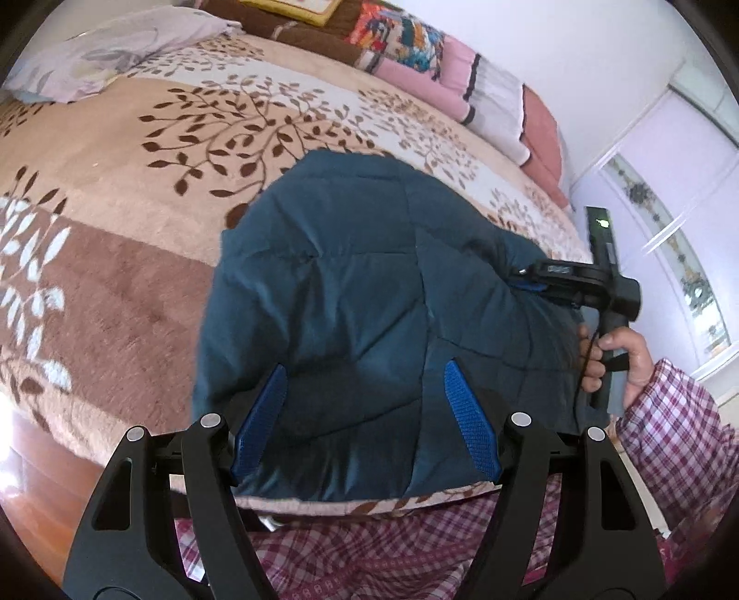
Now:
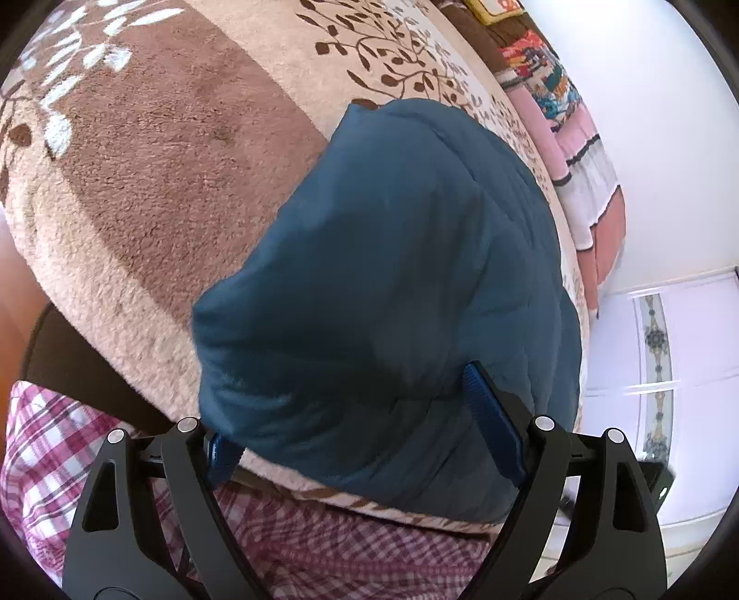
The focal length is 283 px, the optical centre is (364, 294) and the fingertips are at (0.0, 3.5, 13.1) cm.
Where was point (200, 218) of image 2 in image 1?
[177, 380]
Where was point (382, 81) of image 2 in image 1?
[242, 176]
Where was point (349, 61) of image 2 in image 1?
[207, 179]
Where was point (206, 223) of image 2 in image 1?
[182, 381]
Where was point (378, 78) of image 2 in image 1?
[238, 175]
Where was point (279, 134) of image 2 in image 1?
[189, 292]
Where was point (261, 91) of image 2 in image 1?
[159, 265]
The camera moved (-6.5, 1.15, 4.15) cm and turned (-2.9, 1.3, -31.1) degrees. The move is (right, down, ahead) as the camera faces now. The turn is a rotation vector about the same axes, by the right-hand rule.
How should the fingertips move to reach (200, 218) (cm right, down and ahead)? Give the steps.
Match in image 1: (177, 380)
Lens distortion: too large to triangulate
Depth by eye ≈ 11.2 cm
Right of the camera ≈ -7.6 cm
Down from the camera ≈ -3.6 cm
Offset = (right, down, depth) - fingertips = (-7.6, -3.6, 11.2) - (0.0, 3.5, 13.1) = (-7.6, -7.1, -1.9) cm
Between the fingers? no
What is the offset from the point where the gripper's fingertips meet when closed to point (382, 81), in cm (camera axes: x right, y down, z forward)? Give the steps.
Match in image 1: (242, 176)
Lens distortion: too large to triangulate
Depth by eye ≈ 20.8 cm
Right of the camera ≈ 1.6 cm
Down from the camera ≈ -19.8 cm
Offset = (right, down, depth) - fingertips = (1.6, -19.8, 20.8) - (0.0, 3.5, 13.1) = (1.6, -23.3, 7.7) cm
Between the fingers? no
